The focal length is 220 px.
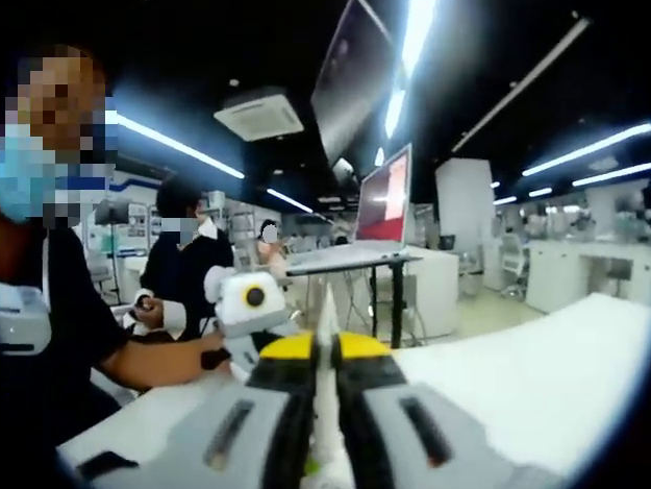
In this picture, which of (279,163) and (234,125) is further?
(279,163)

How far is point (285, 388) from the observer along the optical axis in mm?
63

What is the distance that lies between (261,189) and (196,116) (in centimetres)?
370.1

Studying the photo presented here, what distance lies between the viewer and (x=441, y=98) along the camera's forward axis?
2.19 m

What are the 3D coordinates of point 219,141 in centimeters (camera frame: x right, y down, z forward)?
(-181.4, -174.9, 310.8)

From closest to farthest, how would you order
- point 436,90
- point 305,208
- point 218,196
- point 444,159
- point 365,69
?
point 365,69
point 436,90
point 444,159
point 218,196
point 305,208

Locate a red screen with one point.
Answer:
[384,197]

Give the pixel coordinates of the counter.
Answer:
(535, 379)

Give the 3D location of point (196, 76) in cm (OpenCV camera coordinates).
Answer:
(-135.0, -173.7, 145.9)

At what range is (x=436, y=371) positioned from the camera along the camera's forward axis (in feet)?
0.92

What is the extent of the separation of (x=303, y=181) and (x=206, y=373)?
5.74 meters

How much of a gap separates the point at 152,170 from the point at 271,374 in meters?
5.43

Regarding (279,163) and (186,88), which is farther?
(279,163)

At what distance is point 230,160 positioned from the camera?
400.3 centimetres

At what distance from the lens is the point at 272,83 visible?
1893 mm

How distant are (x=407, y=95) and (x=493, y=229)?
8.479 feet

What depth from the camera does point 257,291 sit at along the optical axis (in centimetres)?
22.3

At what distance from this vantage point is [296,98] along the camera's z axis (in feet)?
7.34

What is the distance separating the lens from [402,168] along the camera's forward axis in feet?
1.56
